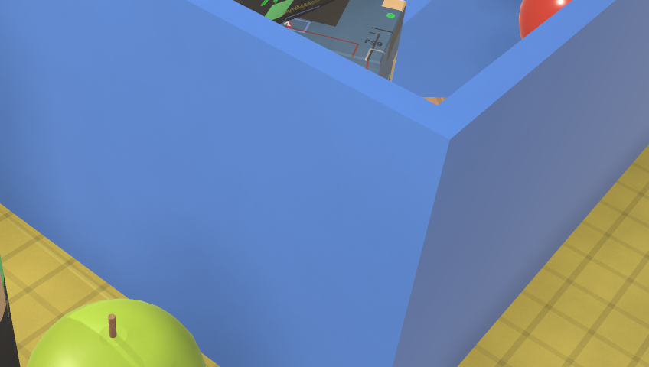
**In this picture, how far from the camera is point (59, 144), in inches?**
15.1 in

**How far away does point (637, 120) sit from the point where this was shot, in inches?**
18.7 in

**Which is farther away in this picture, point (155, 334) or point (88, 188)?**
Point (88, 188)

**Is point (210, 128) at less than 5 in from the camera?**
No

**farther from camera: point (520, 311) than point (421, 219)?**
Yes

**Straight-line distance, point (88, 188) to point (155, 334), in inches?**
3.6 in

